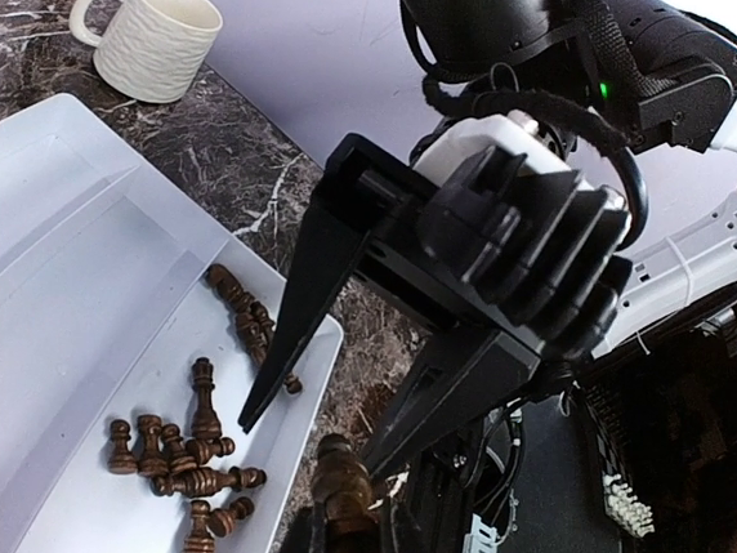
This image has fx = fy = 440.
Operator: closest to cam between the spot at pixel 674,212 and the spot at pixel 22,105?
Robot: The spot at pixel 22,105
Operator: What distance separates the spot at pixel 208,409 from the camera? (in millimeters)
Robot: 230 millimetres
Operator: Depth to the spot at pixel 159,333, please. (in millimeters)
Robot: 241 millimetres
Operator: Depth estimate for the spot at pixel 5,340, please. (in millimeters)
Robot: 169 millimetres
Operator: I'm trying to figure out if the spot at pixel 478,542 or the spot at pixel 710,321 is closer to the camera. Which?
Robot: The spot at pixel 478,542
Operator: Between the spot at pixel 710,321 and the spot at pixel 478,542, what's the distance? (in millimeters)
Robot: 484 millimetres
Operator: what's the real distance the spot at pixel 5,340 to the spot at pixel 159,333
(in millimeters)
Robot: 93 millimetres
